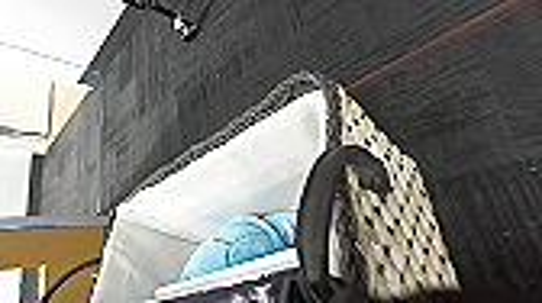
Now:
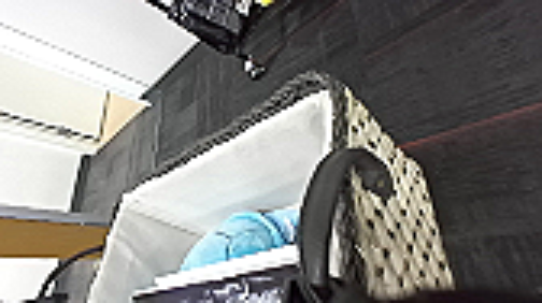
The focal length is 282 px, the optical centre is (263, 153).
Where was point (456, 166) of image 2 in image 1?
[405, 101]
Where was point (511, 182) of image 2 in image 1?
[467, 109]
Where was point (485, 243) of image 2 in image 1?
[442, 186]
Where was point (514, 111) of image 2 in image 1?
[466, 23]
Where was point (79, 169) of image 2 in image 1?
[30, 170]
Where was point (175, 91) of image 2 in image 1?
[114, 70]
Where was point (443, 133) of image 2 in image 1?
[389, 65]
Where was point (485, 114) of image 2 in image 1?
[433, 33]
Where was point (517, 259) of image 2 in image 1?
[479, 200]
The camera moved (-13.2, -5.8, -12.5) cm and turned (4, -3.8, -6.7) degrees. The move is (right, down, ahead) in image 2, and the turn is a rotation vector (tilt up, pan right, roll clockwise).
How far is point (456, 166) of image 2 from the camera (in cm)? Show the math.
Match in image 1: (405, 101)
Lens distortion: small
Corrected for the turn = (405, 101) rotated by (-4, 3.8, 6.7) degrees = (432, 138)
Shift in y = 138 - 166 = -28 px
Pixels from centre = 138 - 153 = -15 px
Depth = (focal length * move down - pixels from centre * move ahead) / shift = (282 * (-5.8) - (-15) * (-12.5)) / (-28) = (-1635.6 - 187.5) / (-28) = -1823.1 / (-28) = 65.1 cm
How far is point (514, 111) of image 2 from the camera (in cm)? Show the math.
Match in image 1: (466, 23)
Lens distortion: small
Corrected for the turn = (466, 23) rotated by (-4, 3.8, 6.7) degrees = (503, 66)
Shift in y = 66 - 111 = -45 px
Pixels from centre = 66 - 153 = -87 px
Depth = (focal length * move down - pixels from centre * move ahead) / shift = (282 * (-5.8) - (-87) * (-12.5)) / (-45) = (-1635.6 - 1087.5) / (-45) = -2723.1 / (-45) = 60.5 cm
